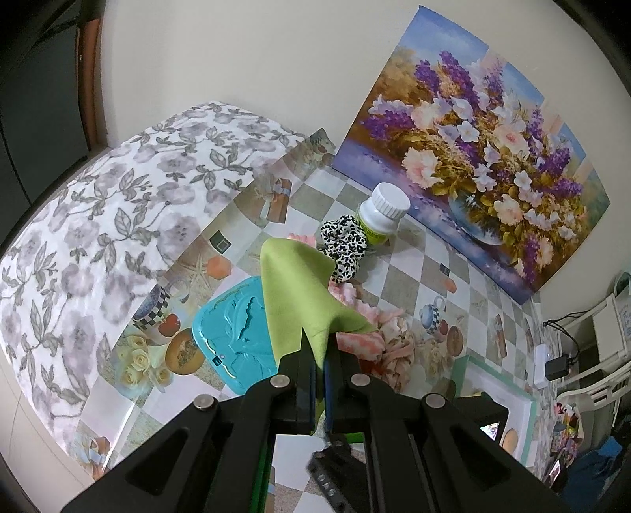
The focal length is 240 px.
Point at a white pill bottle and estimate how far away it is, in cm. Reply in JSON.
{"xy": [379, 214], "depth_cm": 28.9}
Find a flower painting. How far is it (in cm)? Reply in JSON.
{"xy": [491, 170], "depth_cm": 33.0}
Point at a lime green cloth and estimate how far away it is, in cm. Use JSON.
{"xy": [296, 273], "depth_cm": 12.8}
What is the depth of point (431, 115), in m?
0.319
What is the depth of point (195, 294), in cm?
24.2
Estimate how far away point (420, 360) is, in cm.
29.4
